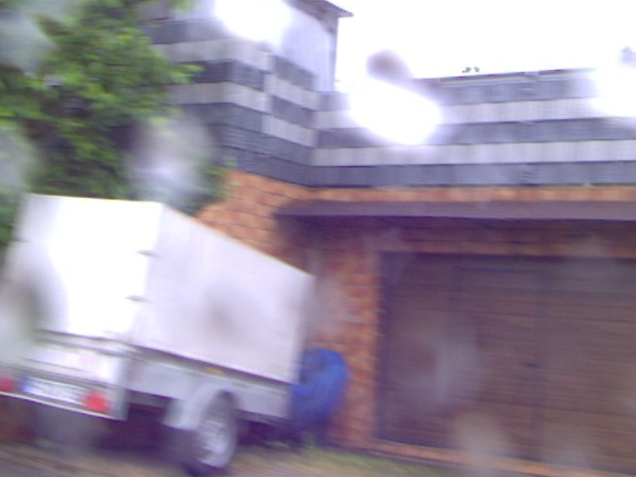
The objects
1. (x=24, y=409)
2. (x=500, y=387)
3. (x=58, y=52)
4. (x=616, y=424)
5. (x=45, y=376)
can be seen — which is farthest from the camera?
(x=500, y=387)

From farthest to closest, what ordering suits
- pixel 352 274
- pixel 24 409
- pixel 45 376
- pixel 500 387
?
pixel 352 274, pixel 500 387, pixel 24 409, pixel 45 376

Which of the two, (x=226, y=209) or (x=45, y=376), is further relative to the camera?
(x=226, y=209)

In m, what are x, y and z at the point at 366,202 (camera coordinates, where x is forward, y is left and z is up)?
(9.99, -0.53, 0.37)

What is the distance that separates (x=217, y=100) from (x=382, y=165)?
1.98 metres

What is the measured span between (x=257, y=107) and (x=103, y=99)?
75.2 inches

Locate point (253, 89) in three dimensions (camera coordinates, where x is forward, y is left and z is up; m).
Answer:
(9.33, 0.64, 1.43)

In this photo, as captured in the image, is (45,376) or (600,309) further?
(600,309)

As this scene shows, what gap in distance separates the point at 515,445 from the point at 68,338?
5114 mm

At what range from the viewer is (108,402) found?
5646 mm

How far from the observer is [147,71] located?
7.66 meters

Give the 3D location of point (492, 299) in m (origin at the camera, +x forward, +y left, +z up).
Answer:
(9.49, -1.81, -0.61)

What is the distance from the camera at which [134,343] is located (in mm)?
5691

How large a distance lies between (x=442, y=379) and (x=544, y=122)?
2753mm

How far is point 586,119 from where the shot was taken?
29.2 feet

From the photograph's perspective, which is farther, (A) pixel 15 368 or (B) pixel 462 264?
(B) pixel 462 264

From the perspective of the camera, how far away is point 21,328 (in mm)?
6046

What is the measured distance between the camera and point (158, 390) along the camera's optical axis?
5881 millimetres

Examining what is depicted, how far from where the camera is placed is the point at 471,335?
31.4ft

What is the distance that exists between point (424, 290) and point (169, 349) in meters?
4.48

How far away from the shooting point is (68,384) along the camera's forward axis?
5.86 metres

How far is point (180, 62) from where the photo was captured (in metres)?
9.33

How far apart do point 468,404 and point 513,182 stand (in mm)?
2266
